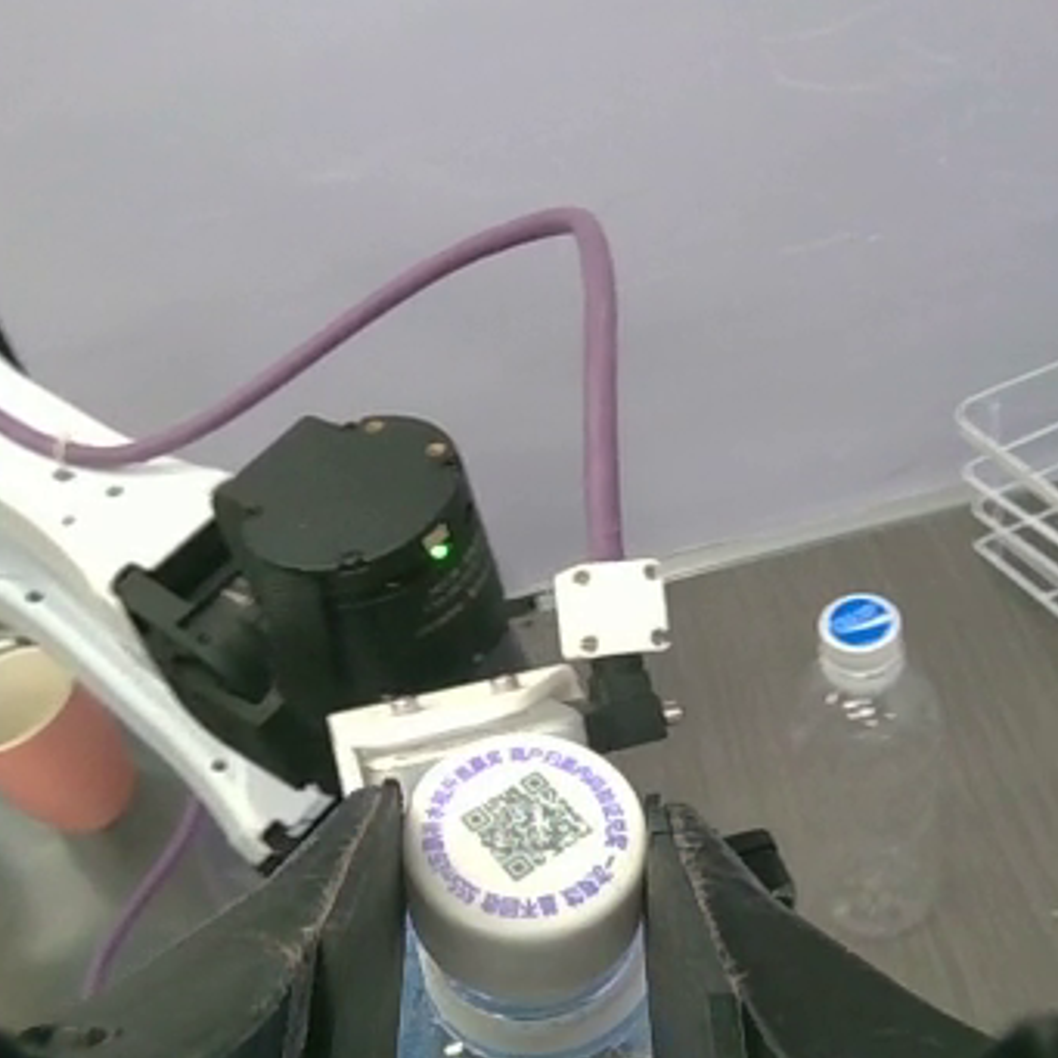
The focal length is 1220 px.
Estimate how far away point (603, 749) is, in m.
0.23
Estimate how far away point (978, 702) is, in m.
0.69
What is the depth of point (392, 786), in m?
0.14
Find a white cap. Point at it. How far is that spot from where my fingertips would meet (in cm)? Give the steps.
Where the fingertips would meet: at (530, 825), depth ~ 14.9 cm
White cap: at (864, 656), depth ~ 46.1 cm
Ahead = object depth - fingertip depth = 46.1 - 14.9 = 31.2 cm
Right of the fingertips ~ 12.0 cm
Down from the fingertips ~ -2.6 cm
Distance = sqrt(ahead**2 + right**2 + down**2) = sqrt(31.2**2 + 12.0**2 + (-2.6)**2) = 33.5 cm
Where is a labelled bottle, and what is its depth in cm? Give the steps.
Pixel: (870, 758)
Edges: (795, 771), (944, 771)
Size in pixels = 944 - 795 = 149 px
Real size ~ 6.3 cm
Depth = focal length * real size / size in pixels = 1220 * 6.3 / 149 = 51.6 cm
